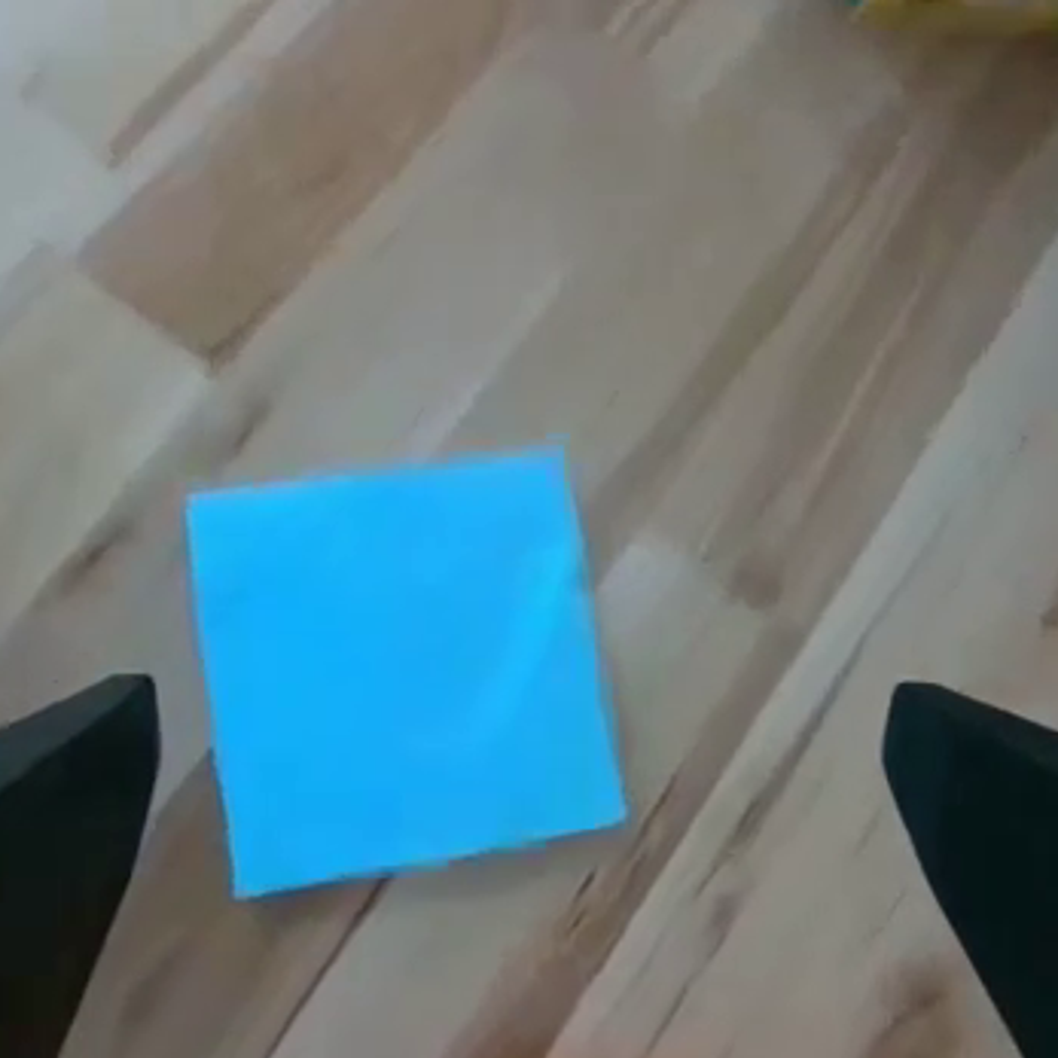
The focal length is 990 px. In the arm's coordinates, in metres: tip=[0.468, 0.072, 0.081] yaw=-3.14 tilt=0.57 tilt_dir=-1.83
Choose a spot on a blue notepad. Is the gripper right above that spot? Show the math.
Blue notepad: pixel (400, 666)
Going straight down, the gripper lands at: (440, 741)
Offset right in the picture ≈ -0.008 m
Offset up in the picture ≈ 0.015 m
Picture right, in the arm's axes = (cos(yaw), sin(yaw)) = (cos(-3.14), sin(-3.14)) = (-1.000, -0.002)
Picture up, in the arm's axes = (-sin(yaw), cos(yaw)) = (0.002, -1.000)
Move = offset right * picture right + offset up * picture up = -0.008 * (-1.000, -0.002) + 0.015 * (0.002, -1.000) = (0.008, -0.015) m
New position = tip + move = (0.468, 0.072) + (0.008, -0.015) = (0.476, 0.057) m
Length of the move = sqrt(0.008^2 + (-0.015)^2) = 0.017 m
Lined up (within 0.02 m)? 0.017 < 0.02, so yes
